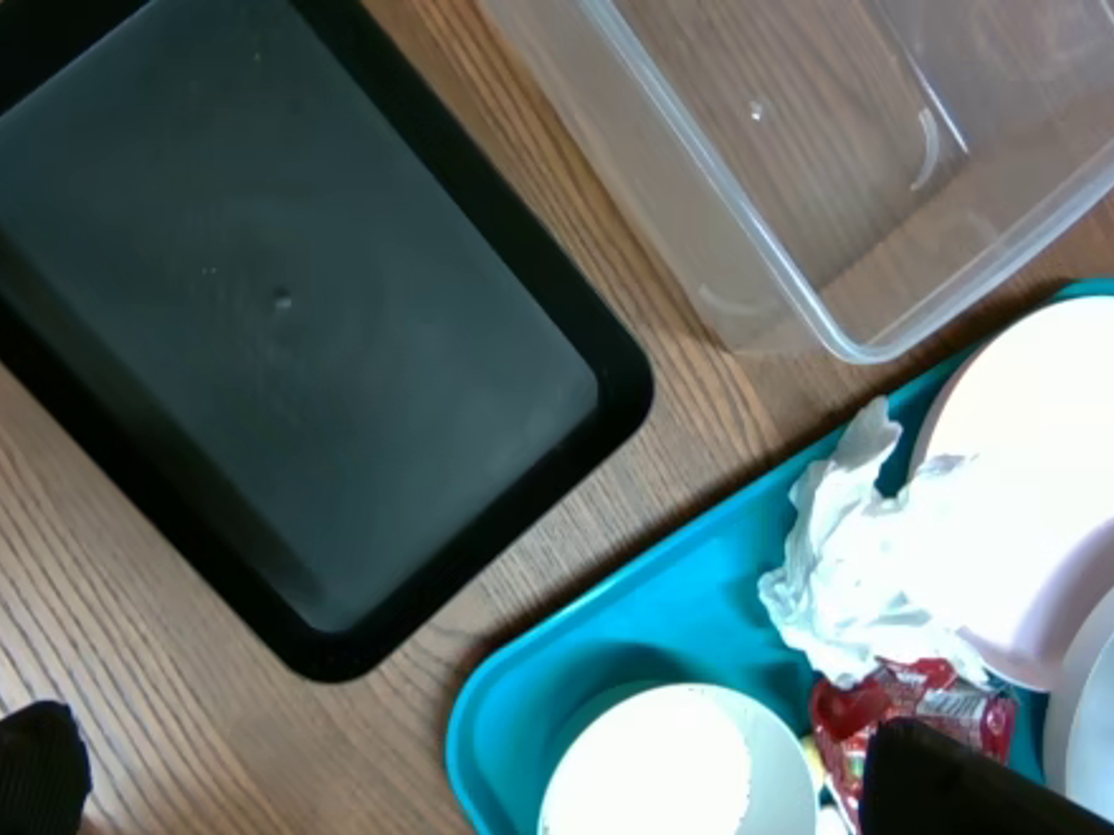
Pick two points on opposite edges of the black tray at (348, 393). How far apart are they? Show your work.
Real size ≈ 20.4 cm
Edges: (72, 432), (431, 97)
Apparent size = √((431 − 72)² + (432 − 97)²) = 491 px
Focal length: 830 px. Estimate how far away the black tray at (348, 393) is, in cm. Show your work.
Depth = focal length × real size ÷ apparent size = 830 × 20.4 ÷ 491 = 34.5 cm
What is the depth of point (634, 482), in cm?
37.3
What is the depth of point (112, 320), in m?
0.334
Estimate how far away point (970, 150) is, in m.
0.389
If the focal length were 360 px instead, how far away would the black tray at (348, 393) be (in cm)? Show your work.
Depth = focal length × real size ÷ apparent size = 360 × 20.4 ÷ 491 = 15.0 cm
